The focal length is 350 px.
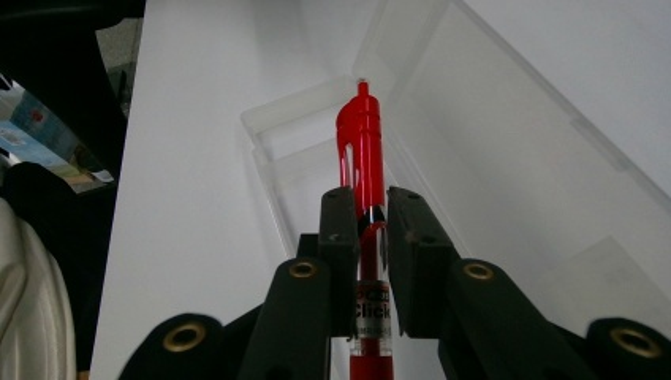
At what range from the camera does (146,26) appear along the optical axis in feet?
0.971

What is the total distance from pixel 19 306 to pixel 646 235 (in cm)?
37.9

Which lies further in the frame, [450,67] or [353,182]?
[450,67]

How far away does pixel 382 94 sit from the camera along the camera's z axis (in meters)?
0.229

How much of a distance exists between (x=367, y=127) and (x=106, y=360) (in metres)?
0.170

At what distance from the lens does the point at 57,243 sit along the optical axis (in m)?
0.280

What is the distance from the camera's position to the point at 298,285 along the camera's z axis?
6.1 centimetres

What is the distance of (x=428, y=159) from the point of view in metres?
0.200

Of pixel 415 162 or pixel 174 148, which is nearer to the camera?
pixel 415 162

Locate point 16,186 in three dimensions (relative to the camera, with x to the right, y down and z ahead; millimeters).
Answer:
(-282, -3, 303)

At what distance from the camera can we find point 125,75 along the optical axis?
128.4 centimetres

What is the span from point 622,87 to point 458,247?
0.497 feet

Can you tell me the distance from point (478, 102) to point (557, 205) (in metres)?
0.078

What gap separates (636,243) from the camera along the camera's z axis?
16.4 cm

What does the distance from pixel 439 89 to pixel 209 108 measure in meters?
0.157

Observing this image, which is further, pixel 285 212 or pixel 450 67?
pixel 450 67

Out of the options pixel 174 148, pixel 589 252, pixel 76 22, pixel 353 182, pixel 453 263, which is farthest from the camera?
pixel 76 22

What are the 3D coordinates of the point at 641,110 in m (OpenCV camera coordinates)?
(0.180, -0.047, 0.200)

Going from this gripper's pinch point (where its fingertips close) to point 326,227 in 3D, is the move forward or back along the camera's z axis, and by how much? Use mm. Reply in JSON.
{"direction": "back", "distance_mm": 37}

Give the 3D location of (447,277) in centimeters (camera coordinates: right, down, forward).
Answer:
(2.2, 1.7, 6.7)

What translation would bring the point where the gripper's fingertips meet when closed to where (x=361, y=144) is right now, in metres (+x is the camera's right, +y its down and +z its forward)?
(-0.001, -0.019, -0.013)

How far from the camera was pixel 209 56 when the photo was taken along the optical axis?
10.53 inches

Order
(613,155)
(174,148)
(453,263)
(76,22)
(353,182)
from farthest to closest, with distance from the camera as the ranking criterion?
1. (76,22)
2. (174,148)
3. (613,155)
4. (353,182)
5. (453,263)

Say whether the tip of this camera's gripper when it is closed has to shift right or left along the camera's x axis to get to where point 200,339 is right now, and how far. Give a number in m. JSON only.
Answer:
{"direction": "left", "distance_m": 0.030}

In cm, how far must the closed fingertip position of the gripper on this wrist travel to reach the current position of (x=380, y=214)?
1.9

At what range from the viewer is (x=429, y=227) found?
74 millimetres

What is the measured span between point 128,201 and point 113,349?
0.274 ft
